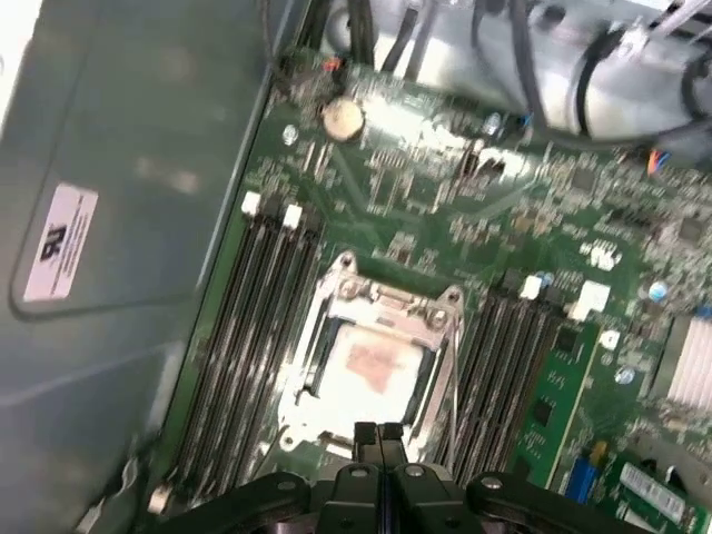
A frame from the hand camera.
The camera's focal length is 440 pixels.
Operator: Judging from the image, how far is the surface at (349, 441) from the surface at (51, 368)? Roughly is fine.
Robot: 0.14 m
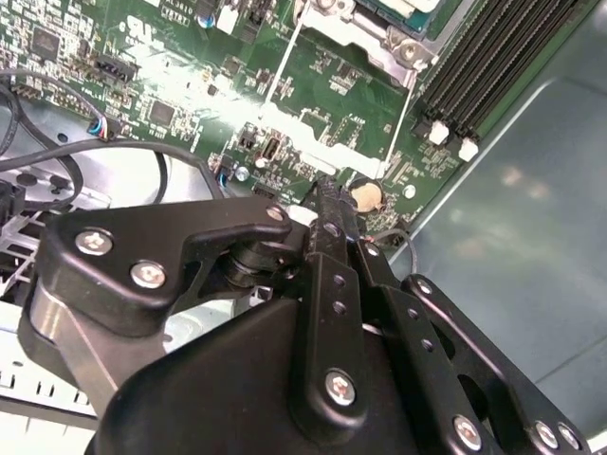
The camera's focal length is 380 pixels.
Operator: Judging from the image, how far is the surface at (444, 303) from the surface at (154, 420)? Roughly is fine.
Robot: 0.09 m
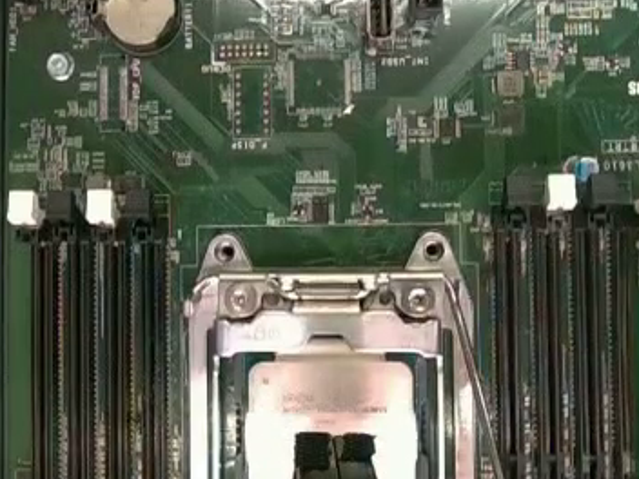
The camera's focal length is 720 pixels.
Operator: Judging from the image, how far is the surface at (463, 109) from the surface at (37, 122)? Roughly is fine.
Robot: 0.12 m
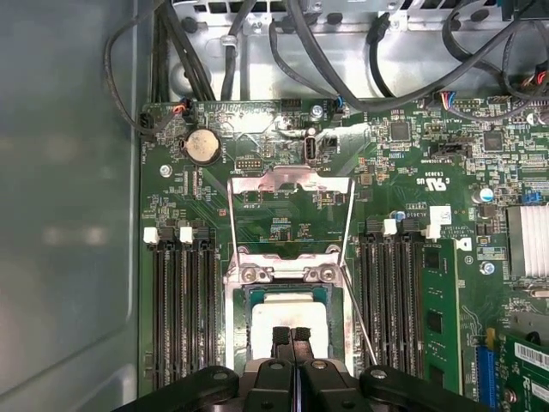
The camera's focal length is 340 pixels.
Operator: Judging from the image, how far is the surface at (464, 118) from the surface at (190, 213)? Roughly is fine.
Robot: 0.18 m
